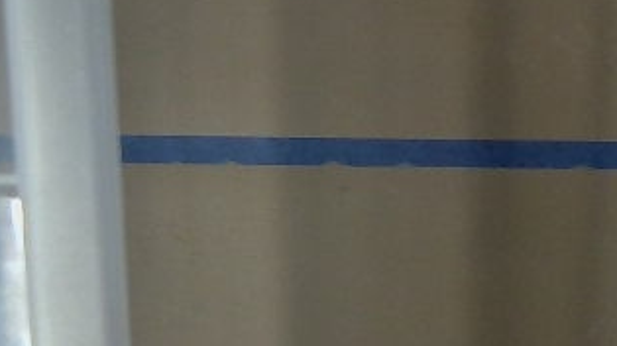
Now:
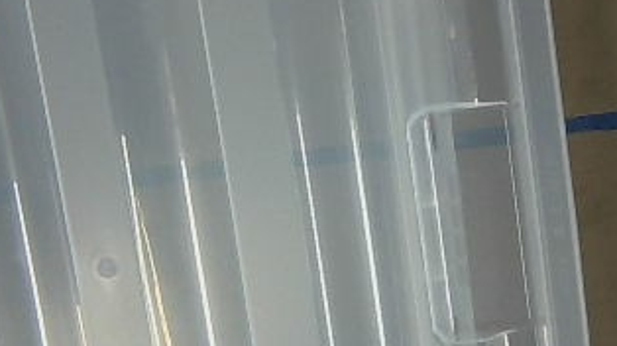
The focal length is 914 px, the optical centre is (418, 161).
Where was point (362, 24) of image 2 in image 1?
out of view
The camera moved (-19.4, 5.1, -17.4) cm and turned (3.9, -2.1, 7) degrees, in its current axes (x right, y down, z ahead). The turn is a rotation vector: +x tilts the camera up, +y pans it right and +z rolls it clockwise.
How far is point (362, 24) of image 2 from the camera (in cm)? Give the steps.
Same point in image 1: out of view, so can't triangulate
Depth by eye ≈ 47.7 cm
